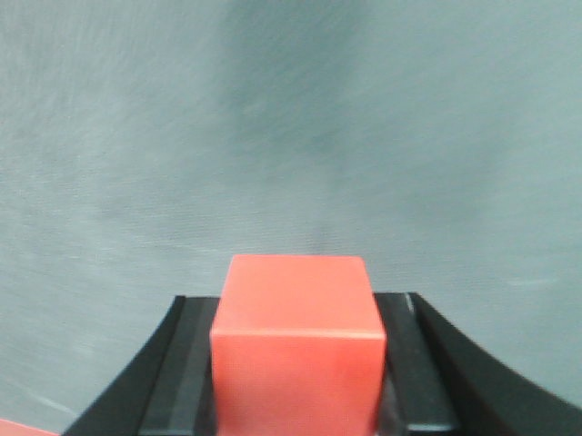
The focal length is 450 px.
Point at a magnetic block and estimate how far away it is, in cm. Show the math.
Pixel: (299, 349)
Endpoints: (211, 345), (386, 345)
Size in the image = 386 − 211 = 175 px
True size ≈ 3.6 cm
Distance = focal length × true size ÷ size in the image = 450 × 3.6 ÷ 175 = 9.3 cm
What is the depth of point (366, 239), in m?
0.221
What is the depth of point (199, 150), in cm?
21.7
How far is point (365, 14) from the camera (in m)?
0.207
